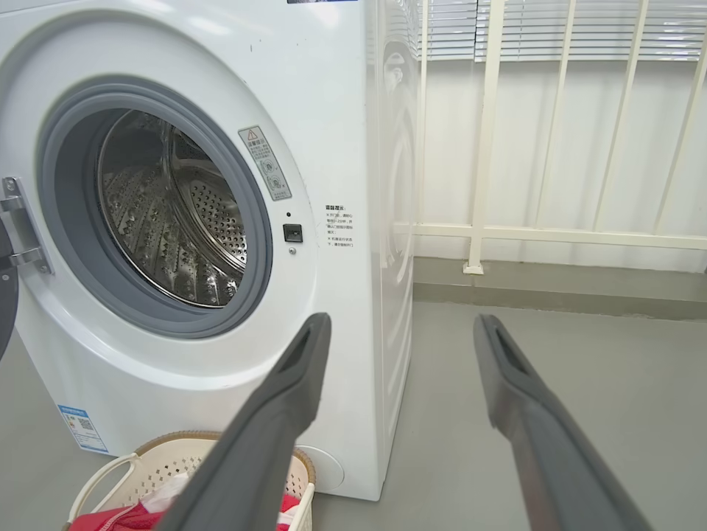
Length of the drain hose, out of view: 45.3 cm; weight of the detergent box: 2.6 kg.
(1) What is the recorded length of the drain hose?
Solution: The recorded length of the drain hose is 45.3 cm.
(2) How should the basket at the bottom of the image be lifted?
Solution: It should be held by its handles and kept level so that the fabric does not fall out.
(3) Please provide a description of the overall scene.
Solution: A white front-loading appliance with a metal drum stands on a grey floor with its round door open, and a cream basket holding red and white fabric sits in front of it. A pale railing runs in front of a white wall in the background, with blinds visible at the top. Two dark grey gripper fingers extend into the view from the bottom.
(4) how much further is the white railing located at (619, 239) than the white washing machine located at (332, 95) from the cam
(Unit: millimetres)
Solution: The distance from the camera to the white railing located at (619, 239) minus the distance to the white washing machine located at (332, 95) comes out to 727 millimetres.
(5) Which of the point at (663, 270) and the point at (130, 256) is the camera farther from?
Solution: Ranking the point at (663, 270) and the point at (130, 256) by depth, the farther comes out as the point at (663, 270).
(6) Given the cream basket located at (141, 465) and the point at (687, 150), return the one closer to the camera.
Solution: Comparing how far the cream basket located at (141, 465) and the point at (687, 150) are from the camera, the nearer is the cream basket located at (141, 465).
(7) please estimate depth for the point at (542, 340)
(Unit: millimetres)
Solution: The scene depth at the point at (542, 340) is 990 millimetres.
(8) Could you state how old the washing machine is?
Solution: The photo cannot show its age.
